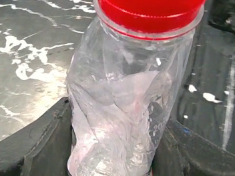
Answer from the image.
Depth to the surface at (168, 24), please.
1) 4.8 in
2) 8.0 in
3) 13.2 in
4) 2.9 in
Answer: 4
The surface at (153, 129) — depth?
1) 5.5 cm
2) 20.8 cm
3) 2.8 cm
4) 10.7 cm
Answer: 4
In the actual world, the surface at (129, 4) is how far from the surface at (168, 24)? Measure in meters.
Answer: 0.011 m
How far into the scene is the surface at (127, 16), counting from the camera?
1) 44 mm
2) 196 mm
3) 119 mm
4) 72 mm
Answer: 4
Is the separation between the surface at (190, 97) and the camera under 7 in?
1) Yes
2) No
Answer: 2
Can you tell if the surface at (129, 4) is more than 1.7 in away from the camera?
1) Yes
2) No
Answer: 1
